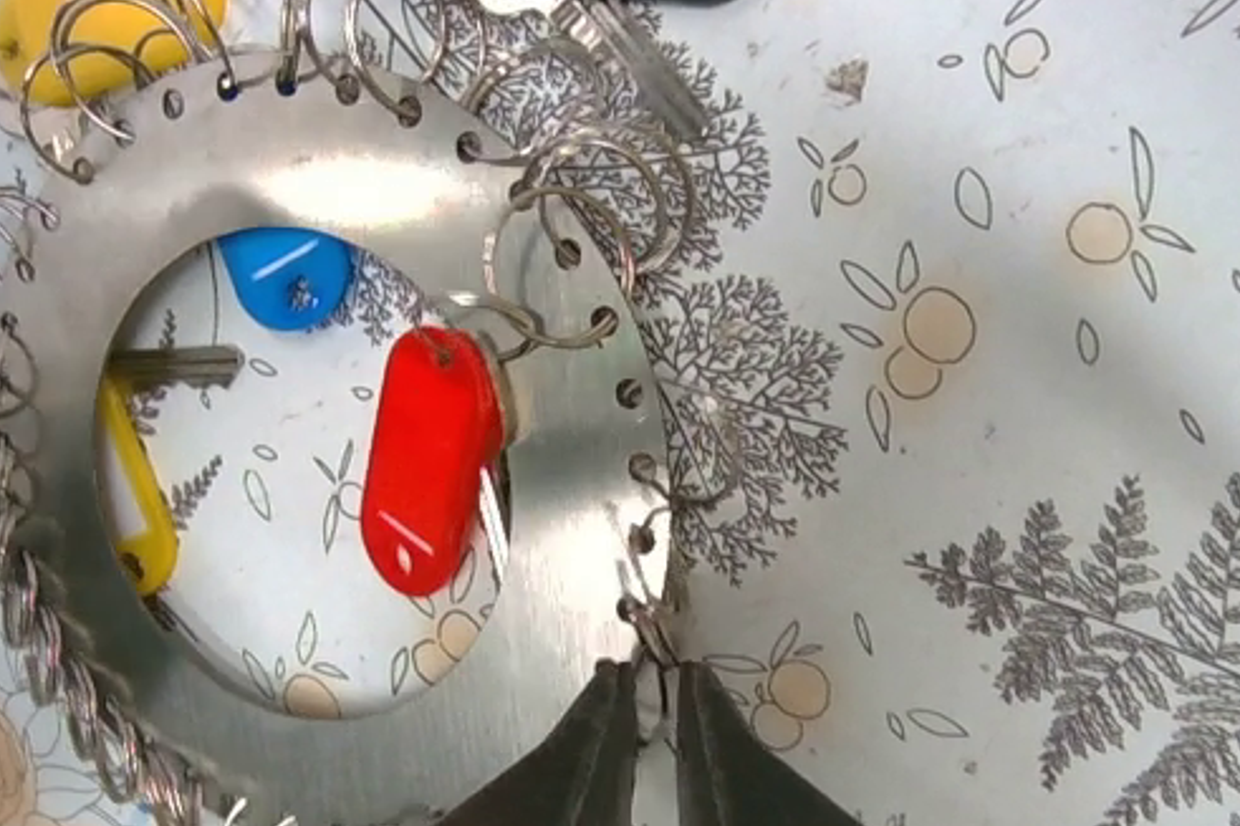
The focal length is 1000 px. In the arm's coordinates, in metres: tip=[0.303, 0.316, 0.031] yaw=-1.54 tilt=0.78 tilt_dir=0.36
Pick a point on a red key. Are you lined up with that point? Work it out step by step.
Red key: pixel (440, 423)
Spot straight below the gripper: (678, 668)
Error right in the image: about -0.038 m
Error up in the image: about 0.039 m
Image right, in the arm's axes = (cos(yaw), sin(yaw)) = (cos(-1.54), sin(-1.54)) = (0.031, -1.000)
Image up, in the arm's axes = (-sin(yaw), cos(yaw)) = (1.000, 0.031)
Move = error right * image right + error up * image up = -0.038 * (0.031, -1.000) + 0.039 * (1.000, 0.031) = (0.038, 0.039) m
New position = tip + move = (0.303, 0.316) + (0.038, 0.039) = (0.341, 0.355) m
Length of the move = sqrt(0.038^2 + 0.039^2) = 0.054 m
Lined up (within 0.02 m)? 0.054 >= 0.02, so no
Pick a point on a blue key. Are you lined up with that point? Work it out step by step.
Blue key: pixel (294, 274)
Spot straight below the gripper: (678, 668)
Error right in the image: about -0.068 m
Error up in the image: about 0.064 m
Image right, in the arm's axes = (cos(yaw), sin(yaw)) = (cos(-1.54), sin(-1.54)) = (0.031, -1.000)
Image up, in the arm's axes = (-sin(yaw), cos(yaw)) = (1.000, 0.031)
Move = error right * image right + error up * image up = -0.068 * (0.031, -1.000) + 0.064 * (1.000, 0.031) = (0.062, 0.070) m
New position = tip + move = (0.303, 0.316) + (0.062, 0.070) = (0.365, 0.386) m
Length of the move = sqrt(0.062^2 + 0.070^2) = 0.094 m
Lined up (within 0.02 m)? 0.094 >= 0.02, so no
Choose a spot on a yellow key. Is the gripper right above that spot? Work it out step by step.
Yellow key: pixel (142, 524)
Spot straight below the gripper: (678, 668)
Error right in the image: about -0.110 m
Error up in the image: about 0.019 m
Image right, in the arm's axes = (cos(yaw), sin(yaw)) = (cos(-1.54), sin(-1.54)) = (0.031, -1.000)
Image up, in the arm's axes = (-sin(yaw), cos(yaw)) = (1.000, 0.031)
Move = error right * image right + error up * image up = -0.110 * (0.031, -1.000) + 0.019 * (1.000, 0.031) = (0.016, 0.111) m
New position = tip + move = (0.303, 0.316) + (0.016, 0.111) = (0.319, 0.427) m
Length of the move = sqrt(0.016^2 + 0.111^2) = 0.112 m
Lined up (within 0.02 m)? 0.112 >= 0.02, so no
